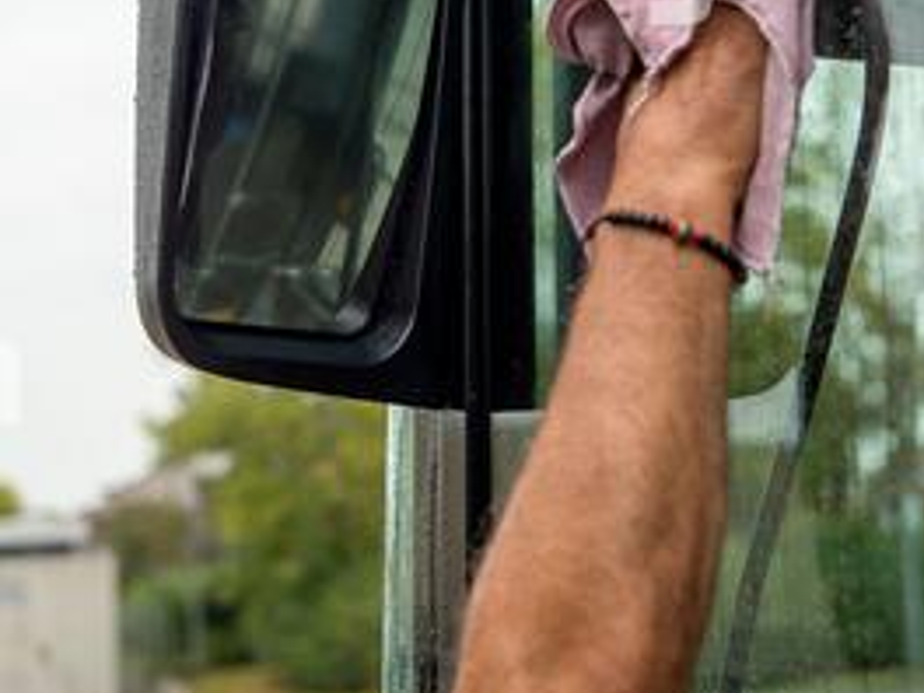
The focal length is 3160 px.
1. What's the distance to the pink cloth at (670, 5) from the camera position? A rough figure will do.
1.4m
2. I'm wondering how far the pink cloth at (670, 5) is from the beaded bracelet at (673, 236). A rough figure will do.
0.1m
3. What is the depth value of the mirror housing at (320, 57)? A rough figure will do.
1.7m
